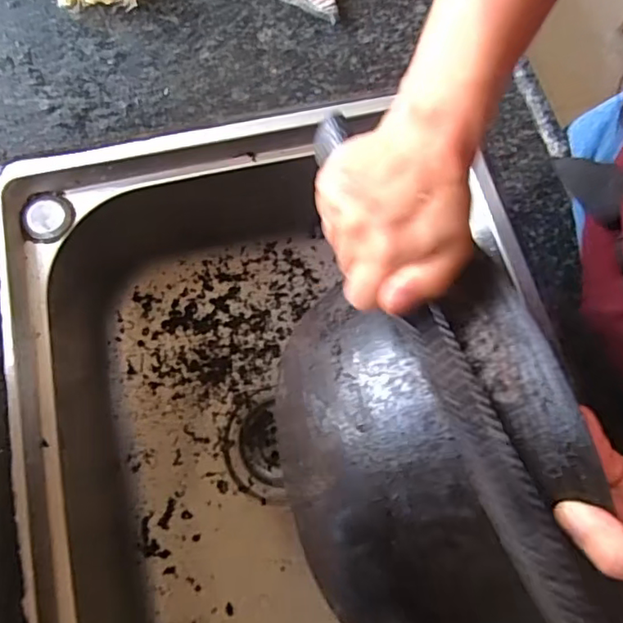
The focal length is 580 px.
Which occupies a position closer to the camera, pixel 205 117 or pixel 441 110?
pixel 441 110

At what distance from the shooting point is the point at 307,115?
471 mm

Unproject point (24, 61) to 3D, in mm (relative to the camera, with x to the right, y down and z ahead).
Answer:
(-241, -209, 449)

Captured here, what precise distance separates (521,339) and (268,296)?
14.00 inches

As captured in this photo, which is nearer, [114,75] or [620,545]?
[620,545]

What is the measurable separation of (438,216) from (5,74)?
379 millimetres

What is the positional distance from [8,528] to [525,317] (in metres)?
0.336

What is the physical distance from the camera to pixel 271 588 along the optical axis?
569 mm

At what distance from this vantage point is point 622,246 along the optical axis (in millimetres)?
375

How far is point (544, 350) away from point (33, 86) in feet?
1.386

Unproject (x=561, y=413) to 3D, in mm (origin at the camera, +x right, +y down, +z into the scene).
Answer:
(118, 47, 299)

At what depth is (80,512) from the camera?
2.064 feet

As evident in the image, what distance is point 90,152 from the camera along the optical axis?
436mm

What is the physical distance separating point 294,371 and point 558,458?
0.541ft

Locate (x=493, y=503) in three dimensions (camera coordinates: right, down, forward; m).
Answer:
(0.084, 0.088, 0.298)

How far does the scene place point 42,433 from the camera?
40.6 cm

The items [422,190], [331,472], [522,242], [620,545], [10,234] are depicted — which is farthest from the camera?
[522,242]

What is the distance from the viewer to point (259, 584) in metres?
0.568

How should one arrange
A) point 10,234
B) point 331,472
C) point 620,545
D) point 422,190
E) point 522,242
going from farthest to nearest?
point 522,242 > point 10,234 > point 331,472 > point 422,190 > point 620,545

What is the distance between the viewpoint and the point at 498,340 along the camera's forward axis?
0.321 metres

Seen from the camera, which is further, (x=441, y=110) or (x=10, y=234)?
(x=10, y=234)

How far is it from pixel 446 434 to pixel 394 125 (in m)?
0.168

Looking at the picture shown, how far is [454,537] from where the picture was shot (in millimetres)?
313
